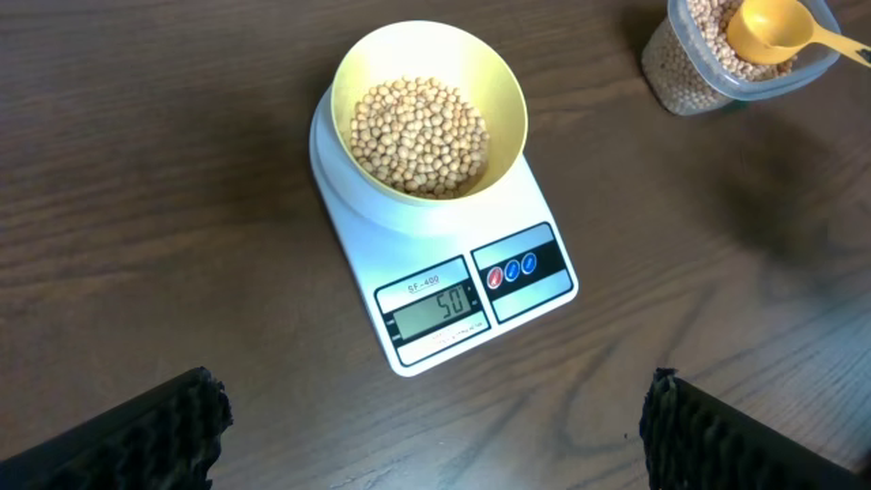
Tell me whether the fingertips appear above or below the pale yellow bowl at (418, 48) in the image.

The fingertips appear below the pale yellow bowl at (418, 48) in the image.

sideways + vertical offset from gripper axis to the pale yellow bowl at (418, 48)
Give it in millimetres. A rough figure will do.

The offset is 13 mm left and 61 mm up.

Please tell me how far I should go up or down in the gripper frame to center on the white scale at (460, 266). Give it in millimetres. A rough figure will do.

The TCP, moving up or down in the tool frame to center on the white scale at (460, 266), needs to go 75 mm down.

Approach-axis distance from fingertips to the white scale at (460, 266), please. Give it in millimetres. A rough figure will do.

199 mm ahead.

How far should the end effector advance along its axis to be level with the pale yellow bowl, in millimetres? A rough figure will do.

245 mm in the pointing direction.

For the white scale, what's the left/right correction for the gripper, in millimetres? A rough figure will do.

Roughly 15 mm right for the white scale.

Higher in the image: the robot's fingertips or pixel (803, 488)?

In the image, the robot's fingertips appear higher than pixel (803, 488).

